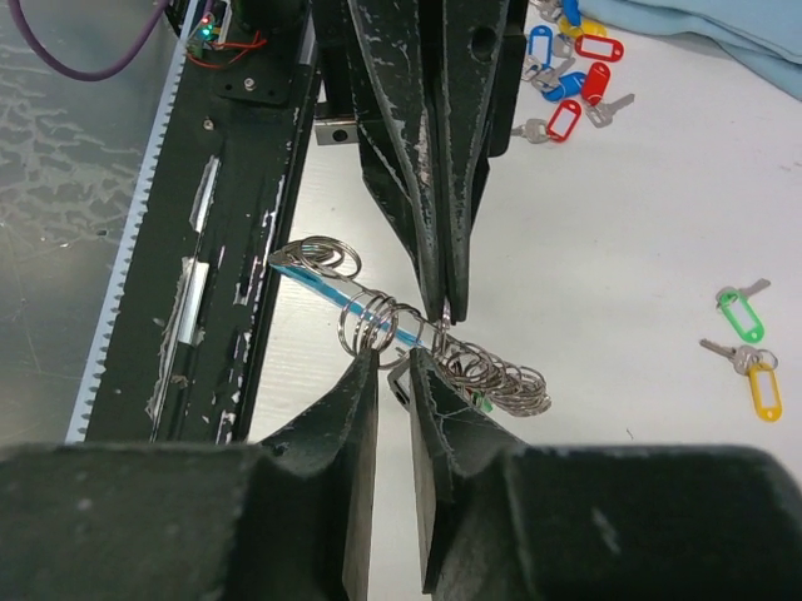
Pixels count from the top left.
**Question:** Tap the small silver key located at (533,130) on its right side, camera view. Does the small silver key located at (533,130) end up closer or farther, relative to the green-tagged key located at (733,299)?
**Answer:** Farther.

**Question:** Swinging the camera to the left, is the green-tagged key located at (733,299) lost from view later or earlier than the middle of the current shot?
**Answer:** Earlier.

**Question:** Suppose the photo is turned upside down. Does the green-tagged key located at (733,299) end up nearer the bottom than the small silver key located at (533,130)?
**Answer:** No.

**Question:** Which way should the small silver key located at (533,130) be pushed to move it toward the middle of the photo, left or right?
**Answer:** Left.

